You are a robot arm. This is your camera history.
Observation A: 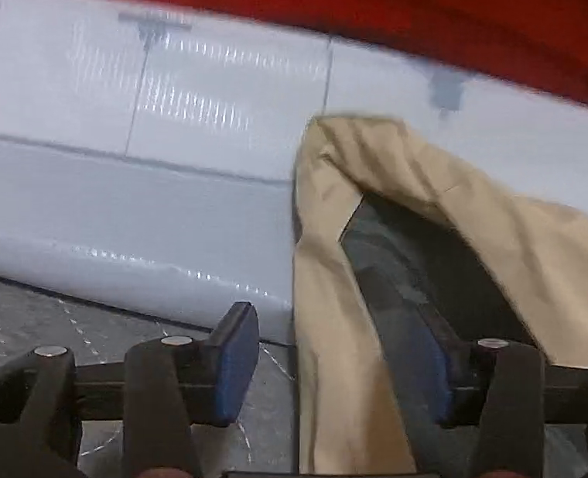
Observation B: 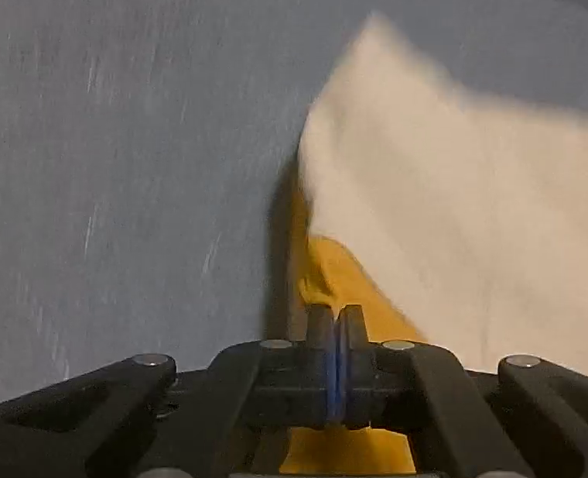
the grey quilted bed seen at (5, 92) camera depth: 26.2 centimeters
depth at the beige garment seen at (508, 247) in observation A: 21.2 centimeters
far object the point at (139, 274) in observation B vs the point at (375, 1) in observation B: The point at (375, 1) in observation B
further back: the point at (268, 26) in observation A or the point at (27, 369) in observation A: The point at (268, 26) in observation A
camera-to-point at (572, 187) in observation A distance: 29.4 centimeters
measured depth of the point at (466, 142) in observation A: 29.3 centimeters
